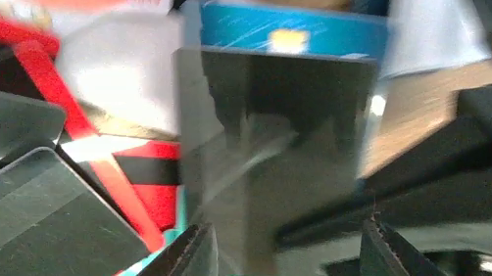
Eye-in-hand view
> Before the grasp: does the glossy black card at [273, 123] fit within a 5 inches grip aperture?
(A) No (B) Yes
(B)
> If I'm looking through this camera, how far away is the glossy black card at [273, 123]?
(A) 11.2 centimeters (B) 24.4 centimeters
(A)
